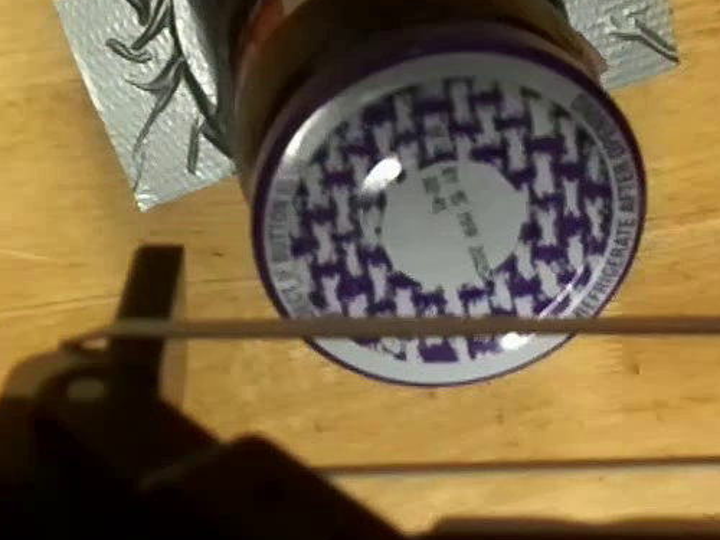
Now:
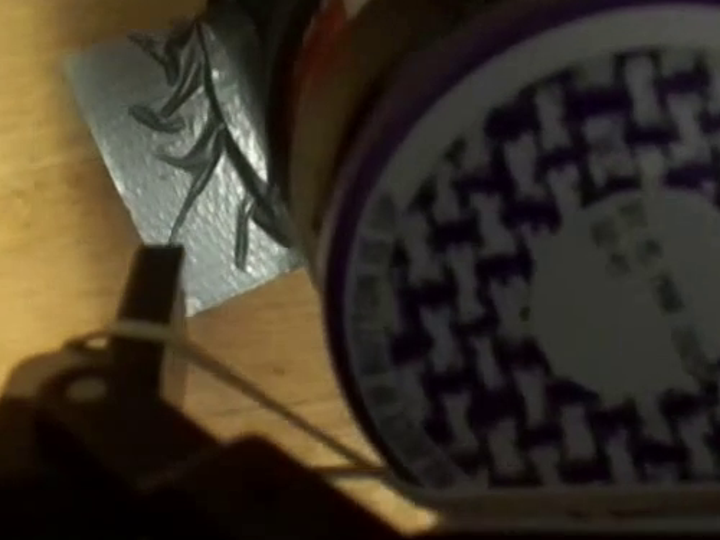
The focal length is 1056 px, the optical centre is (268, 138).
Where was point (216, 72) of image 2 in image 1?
[179, 18]
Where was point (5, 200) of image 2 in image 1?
[1, 109]
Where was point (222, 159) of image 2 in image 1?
[181, 85]
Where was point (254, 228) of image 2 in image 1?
[203, 140]
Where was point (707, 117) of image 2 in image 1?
[499, 120]
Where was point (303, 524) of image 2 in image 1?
on the gripper
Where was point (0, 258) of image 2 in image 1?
out of view
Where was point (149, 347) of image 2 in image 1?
on the gripper
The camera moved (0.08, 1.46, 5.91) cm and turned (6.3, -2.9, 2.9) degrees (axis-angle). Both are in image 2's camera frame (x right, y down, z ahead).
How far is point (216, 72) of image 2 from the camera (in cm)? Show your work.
Match in image 1: (179, 18)
Lens distortion: small
With the camera's turn undone = (179, 18) rotated by (-6.3, 2.9, -2.9) degrees = (230, 138)
Shift in y = 138 − 72 = 66 px
Pixels from centre = 138 − 138 = 0 px
Depth = (focal length × move down − pixels from centre × move ahead) ÷ shift = (1056 × 1.46 − 0 × 5.91) ÷ 66 = (1541.76 − 0) ÷ 66 = 1541.76 ÷ 66 = 23.4 cm
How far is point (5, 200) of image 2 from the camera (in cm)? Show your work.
Match in image 1: (1, 109)
Lens distortion: small
With the camera's turn undone = (1, 109) rotated by (-6.3, 2.9, -2.9) degrees = (58, 237)
Shift in x = 58 − 5 = 53 px
Pixels from centre = 58 − 268 = -210 px
Depth = (focal length × move right − pixels from centre × move ahead) ÷ shift = (1056 × 0.08 − (-210) × 5.91) ÷ 53 = (84.48 − (-1241.1)) ÷ 53 = 1325.58 ÷ 53 = 25.0 cm
